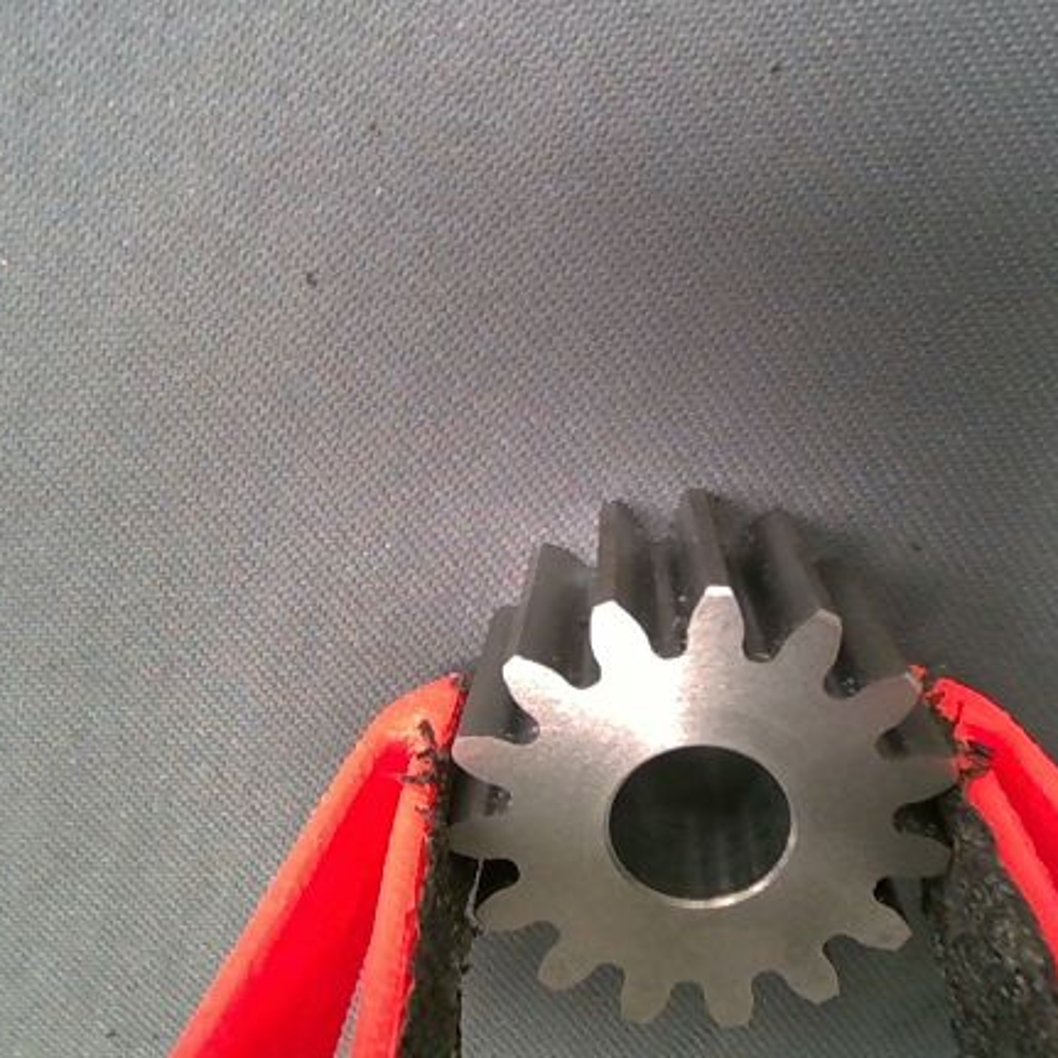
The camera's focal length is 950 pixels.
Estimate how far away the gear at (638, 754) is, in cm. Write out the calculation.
Physical size ≈ 4.0 cm
Edges: (455, 745), (952, 772)
Size in the image = √((952 - 455)² + (772 - 745)²) = 498 px
Distance from the camera = focal length · physical size / size in the image = 950 · 4.0 / 498 = 7.6 cm
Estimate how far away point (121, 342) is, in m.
0.09
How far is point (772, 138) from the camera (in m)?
0.09
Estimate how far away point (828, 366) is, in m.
0.09
